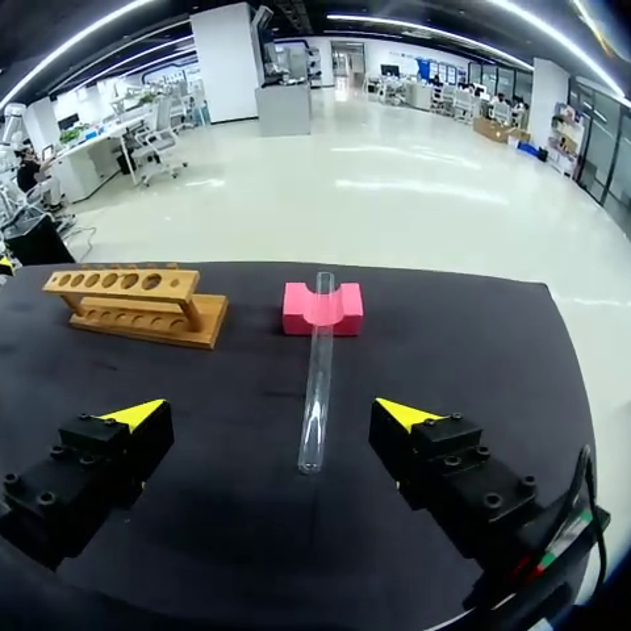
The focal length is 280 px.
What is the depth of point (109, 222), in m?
2.177
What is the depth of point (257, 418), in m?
0.240
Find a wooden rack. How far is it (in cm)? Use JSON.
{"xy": [116, 296], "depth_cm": 24.9}
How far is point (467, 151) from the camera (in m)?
2.865
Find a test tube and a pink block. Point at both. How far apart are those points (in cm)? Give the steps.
Test tube: at (314, 423), depth ≈ 23.1 cm
Pink block: at (303, 314), depth ≈ 27.4 cm
Offset across the image ≈ 9.7 cm
Depth offset = 27.4 − 23.1 = 4.3 cm
Total distance = √(offset across the image² + depth offset²) = √(9.7² + 4.3²) = 10.6 cm
